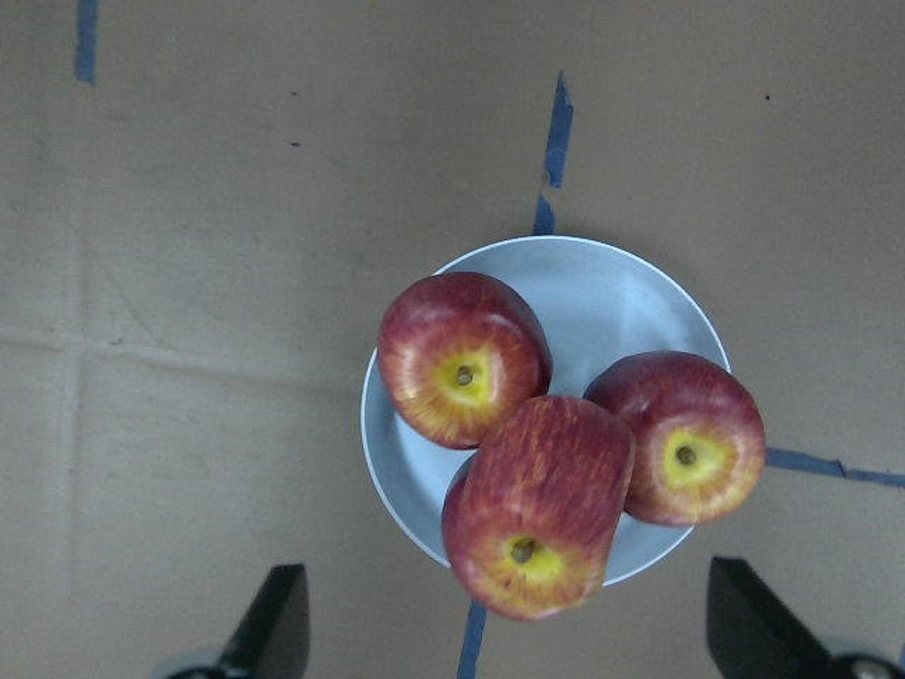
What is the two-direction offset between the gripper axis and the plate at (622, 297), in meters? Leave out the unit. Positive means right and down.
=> (0.070, -0.064)
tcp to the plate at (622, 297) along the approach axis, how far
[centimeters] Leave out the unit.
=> 16.8
